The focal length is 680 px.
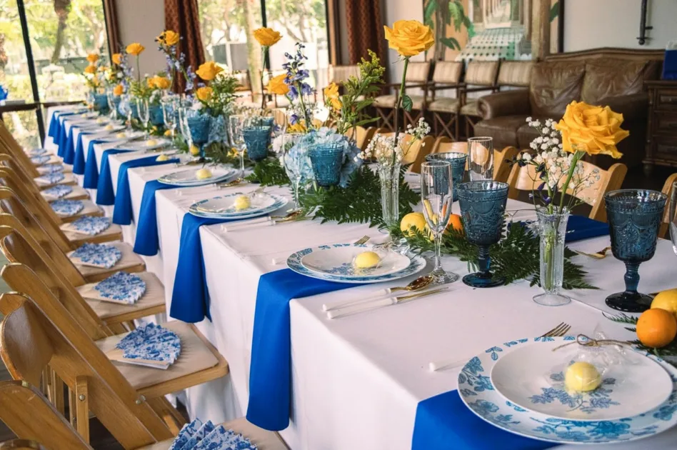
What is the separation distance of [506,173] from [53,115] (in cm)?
515

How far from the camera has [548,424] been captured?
2.55 feet

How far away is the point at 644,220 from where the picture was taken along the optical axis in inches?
43.3

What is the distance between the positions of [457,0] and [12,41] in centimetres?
521

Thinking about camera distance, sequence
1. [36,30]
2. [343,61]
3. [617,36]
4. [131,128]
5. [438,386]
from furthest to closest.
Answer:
1. [343,61]
2. [36,30]
3. [617,36]
4. [131,128]
5. [438,386]

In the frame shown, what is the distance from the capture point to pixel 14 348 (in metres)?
1.03

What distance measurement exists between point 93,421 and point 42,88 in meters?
6.85

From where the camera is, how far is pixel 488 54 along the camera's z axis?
7492 millimetres

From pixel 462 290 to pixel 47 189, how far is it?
375 centimetres

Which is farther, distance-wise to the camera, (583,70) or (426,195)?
(583,70)

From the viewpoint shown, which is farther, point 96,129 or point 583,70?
point 583,70

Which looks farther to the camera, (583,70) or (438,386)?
(583,70)

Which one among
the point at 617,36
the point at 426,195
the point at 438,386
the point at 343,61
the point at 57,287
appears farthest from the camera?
the point at 343,61

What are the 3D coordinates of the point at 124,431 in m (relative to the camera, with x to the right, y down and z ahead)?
(-0.43, 0.42, 1.38)

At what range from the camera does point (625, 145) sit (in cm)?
537

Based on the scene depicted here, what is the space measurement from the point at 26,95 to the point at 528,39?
230 inches

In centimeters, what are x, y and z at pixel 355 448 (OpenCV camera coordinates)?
(3, 35, 107)

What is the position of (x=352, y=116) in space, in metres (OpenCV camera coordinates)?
(0.04, -0.31, 1.93)

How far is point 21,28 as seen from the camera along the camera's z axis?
797cm

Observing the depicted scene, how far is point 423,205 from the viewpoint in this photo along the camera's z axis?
129 cm

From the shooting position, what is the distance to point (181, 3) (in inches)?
336

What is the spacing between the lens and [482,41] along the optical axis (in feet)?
24.7

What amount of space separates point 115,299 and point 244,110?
885mm
